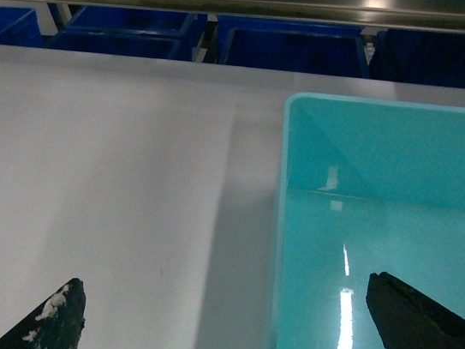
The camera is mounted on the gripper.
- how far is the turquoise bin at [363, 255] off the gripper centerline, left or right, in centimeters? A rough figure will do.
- That's 12 centimeters right.
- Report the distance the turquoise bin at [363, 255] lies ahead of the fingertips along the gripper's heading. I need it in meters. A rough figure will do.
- 0.14 meters from the fingertips.
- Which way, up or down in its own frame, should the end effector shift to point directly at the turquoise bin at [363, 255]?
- You'd move down.
